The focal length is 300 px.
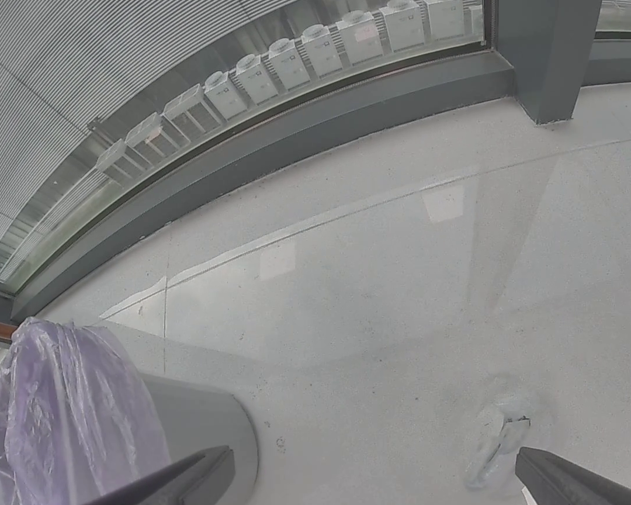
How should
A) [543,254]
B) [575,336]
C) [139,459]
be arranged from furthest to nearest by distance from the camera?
[543,254], [575,336], [139,459]

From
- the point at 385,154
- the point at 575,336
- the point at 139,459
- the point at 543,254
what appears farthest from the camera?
the point at 385,154

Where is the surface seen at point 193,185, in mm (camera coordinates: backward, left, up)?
(-526, 211, 118)

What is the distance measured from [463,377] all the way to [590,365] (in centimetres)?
13.8

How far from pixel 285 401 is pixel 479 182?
0.368m

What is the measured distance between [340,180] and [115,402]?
1.258ft

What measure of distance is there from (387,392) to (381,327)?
7.4 centimetres

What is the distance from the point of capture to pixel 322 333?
1.167 ft

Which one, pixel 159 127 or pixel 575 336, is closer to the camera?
pixel 575 336

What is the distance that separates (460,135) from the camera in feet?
1.331

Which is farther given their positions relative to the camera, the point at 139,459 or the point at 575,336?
the point at 575,336

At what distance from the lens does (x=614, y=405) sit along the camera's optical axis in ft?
0.600

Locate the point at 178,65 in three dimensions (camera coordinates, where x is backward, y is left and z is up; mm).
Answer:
(-419, 210, 279)

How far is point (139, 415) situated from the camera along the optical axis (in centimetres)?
16.5

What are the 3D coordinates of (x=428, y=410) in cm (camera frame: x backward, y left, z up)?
(-26.6, -11.2, -15.9)

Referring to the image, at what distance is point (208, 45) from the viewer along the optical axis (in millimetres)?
403

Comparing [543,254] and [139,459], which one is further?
[543,254]

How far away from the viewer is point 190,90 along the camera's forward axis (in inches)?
18.03

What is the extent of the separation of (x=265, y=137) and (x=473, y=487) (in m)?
0.548

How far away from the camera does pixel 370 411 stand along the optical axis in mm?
291

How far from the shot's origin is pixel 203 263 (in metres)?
0.496

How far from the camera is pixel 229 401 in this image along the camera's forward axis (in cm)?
34.0

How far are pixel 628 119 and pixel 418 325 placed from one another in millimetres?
475
